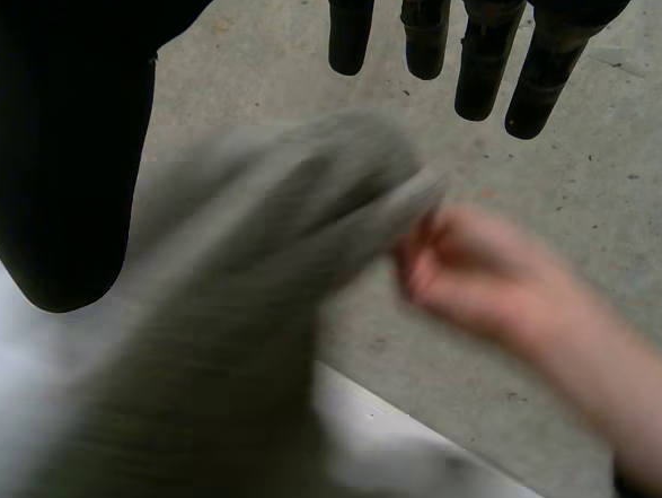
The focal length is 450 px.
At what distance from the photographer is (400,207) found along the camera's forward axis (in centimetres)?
20.8

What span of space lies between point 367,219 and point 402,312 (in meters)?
0.47

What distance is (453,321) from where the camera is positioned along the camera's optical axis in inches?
9.07

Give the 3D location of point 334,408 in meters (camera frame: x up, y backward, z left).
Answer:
(-0.200, -0.560, -0.004)

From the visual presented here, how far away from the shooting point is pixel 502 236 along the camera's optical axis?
0.750 feet

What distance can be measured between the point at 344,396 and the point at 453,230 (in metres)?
0.43

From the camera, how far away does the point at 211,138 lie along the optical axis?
0.71 m

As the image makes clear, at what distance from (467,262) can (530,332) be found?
0.05m

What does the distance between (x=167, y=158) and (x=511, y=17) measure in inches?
27.14

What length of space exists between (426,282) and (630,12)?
54.0 cm

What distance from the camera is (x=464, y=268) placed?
23.7 centimetres

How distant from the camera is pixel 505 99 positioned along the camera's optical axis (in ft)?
1.93

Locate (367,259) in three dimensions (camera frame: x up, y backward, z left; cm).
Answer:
(-0.5, -20.4, -1.7)

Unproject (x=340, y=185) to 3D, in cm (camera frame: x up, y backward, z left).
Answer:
(2.8, -19.8, -0.4)

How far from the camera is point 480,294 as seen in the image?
0.22m

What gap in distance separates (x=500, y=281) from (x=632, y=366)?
6.7 cm

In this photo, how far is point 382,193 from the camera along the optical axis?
20.5 cm

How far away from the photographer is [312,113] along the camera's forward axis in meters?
0.67
